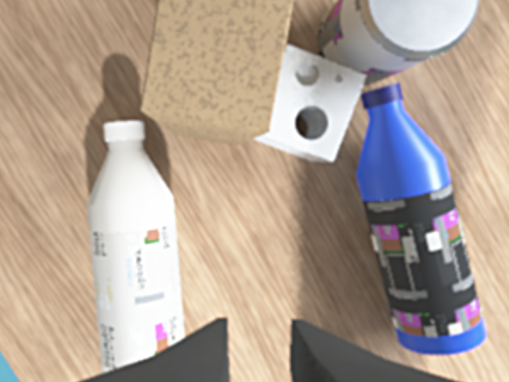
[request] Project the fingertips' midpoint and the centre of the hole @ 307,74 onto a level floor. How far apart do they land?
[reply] 121 millimetres
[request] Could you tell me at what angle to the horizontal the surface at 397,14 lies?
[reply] 0°
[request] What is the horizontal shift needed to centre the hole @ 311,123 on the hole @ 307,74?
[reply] 34 millimetres
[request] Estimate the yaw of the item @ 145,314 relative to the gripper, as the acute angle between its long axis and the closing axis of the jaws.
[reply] 85°
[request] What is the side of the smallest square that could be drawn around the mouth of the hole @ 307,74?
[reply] 17 millimetres
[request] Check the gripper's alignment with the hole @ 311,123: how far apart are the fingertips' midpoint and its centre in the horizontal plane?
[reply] 95 millimetres
